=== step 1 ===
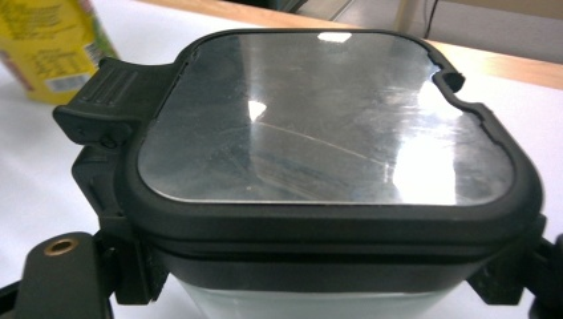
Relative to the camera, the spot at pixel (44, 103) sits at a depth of 24.9 centimetres.
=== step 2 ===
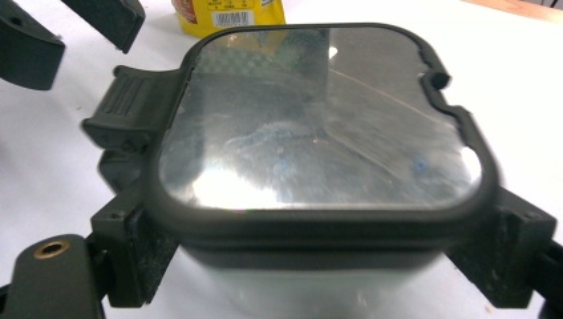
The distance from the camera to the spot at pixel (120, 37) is 14.4 centimetres.
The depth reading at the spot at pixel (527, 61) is 22.0 centimetres.
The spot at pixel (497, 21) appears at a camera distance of 25.8 centimetres.
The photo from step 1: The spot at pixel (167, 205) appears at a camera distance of 6.4 centimetres.
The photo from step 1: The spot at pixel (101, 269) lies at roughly 6.6 centimetres from the camera.
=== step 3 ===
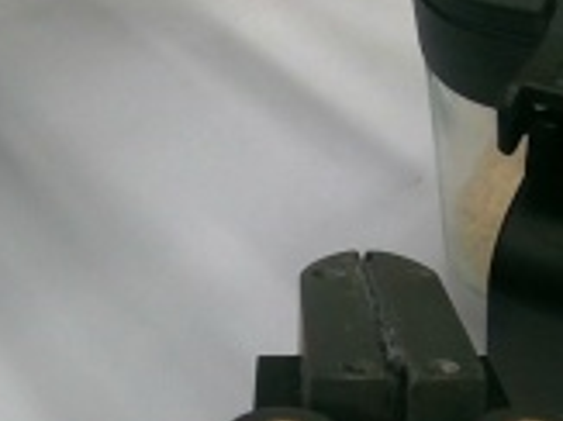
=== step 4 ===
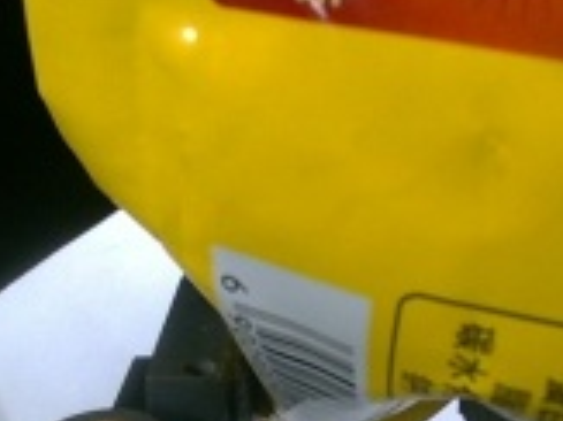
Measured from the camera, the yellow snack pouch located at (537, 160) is 5.3 centimetres away.
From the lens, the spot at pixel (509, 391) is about 5.7 centimetres away.
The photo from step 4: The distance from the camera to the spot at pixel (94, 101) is 6.4 centimetres.
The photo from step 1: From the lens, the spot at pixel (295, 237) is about 6.2 centimetres away.
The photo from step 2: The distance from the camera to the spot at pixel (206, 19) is 24.0 centimetres.
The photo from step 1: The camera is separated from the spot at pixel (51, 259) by 6.6 centimetres.
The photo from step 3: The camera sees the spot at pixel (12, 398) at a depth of 17.8 centimetres.
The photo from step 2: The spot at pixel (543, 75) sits 21.0 centimetres from the camera.
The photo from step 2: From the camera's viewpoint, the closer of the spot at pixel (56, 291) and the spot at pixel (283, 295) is the spot at pixel (56, 291).
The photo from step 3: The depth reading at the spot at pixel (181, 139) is 21.1 centimetres.
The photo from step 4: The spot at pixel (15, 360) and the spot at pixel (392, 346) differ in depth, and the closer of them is the spot at pixel (392, 346).
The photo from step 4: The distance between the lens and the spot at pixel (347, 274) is 5.9 centimetres.
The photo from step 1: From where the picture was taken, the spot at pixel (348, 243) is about 6.3 centimetres away.
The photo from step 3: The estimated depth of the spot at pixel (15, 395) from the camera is 17.9 centimetres.
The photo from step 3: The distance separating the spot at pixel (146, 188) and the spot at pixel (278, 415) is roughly 13.9 centimetres.
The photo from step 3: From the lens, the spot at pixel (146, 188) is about 20.4 centimetres away.
